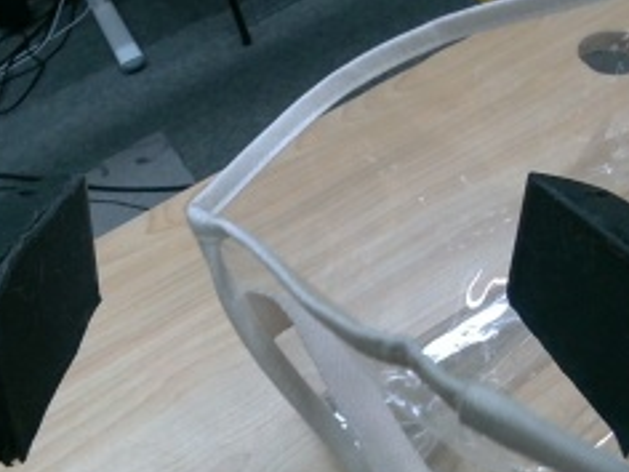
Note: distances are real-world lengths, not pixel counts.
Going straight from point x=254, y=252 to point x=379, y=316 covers 18 cm.
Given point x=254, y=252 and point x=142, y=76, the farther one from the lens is point x=142, y=76.
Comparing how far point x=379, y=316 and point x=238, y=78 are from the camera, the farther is point x=238, y=78.
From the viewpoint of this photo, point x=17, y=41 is 168 cm away.
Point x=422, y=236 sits 36 cm from the camera.
